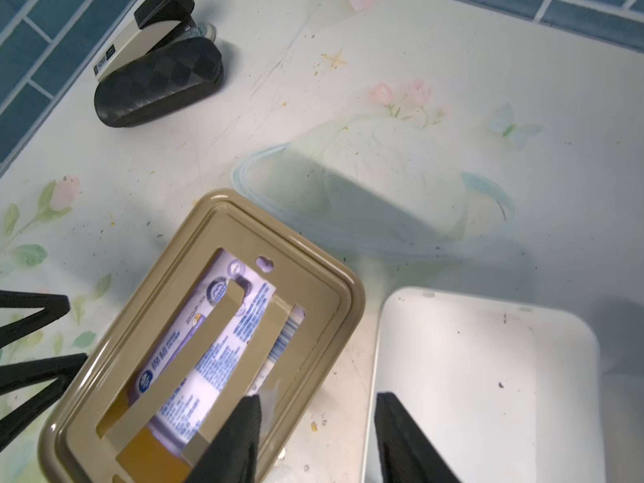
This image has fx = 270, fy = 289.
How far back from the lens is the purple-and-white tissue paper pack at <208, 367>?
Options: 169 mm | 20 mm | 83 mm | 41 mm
169 mm
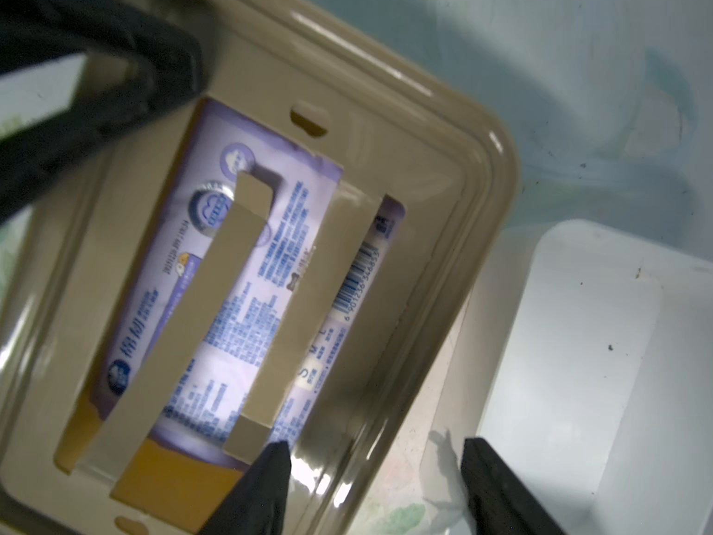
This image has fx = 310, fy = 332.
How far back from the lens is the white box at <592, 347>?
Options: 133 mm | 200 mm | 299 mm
200 mm
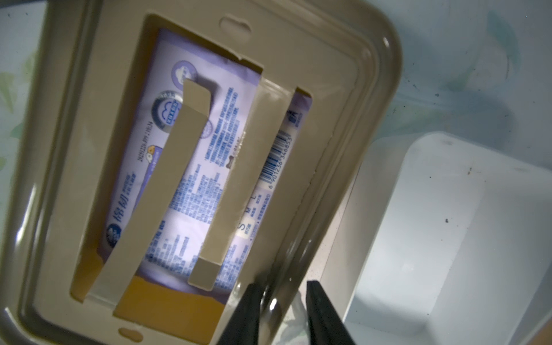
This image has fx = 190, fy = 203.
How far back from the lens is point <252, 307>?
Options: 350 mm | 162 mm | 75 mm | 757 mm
75 mm
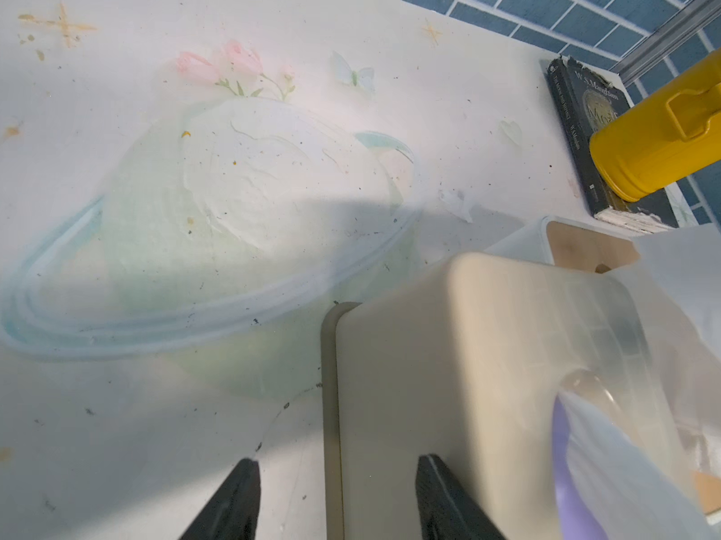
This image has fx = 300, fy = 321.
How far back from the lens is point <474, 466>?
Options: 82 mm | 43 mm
82 mm
